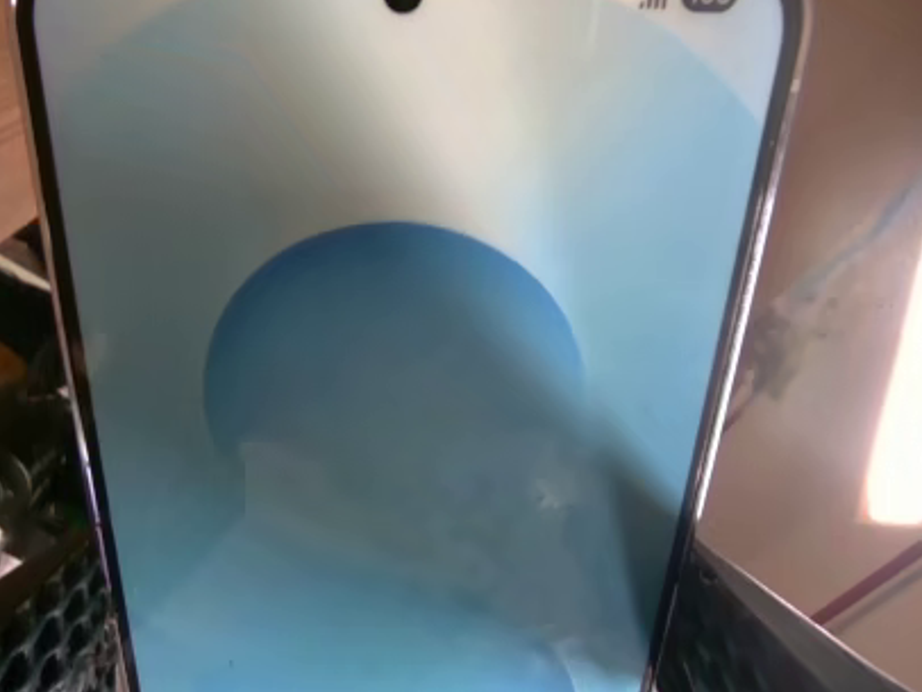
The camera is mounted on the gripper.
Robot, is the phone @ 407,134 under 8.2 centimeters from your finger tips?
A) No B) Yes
B

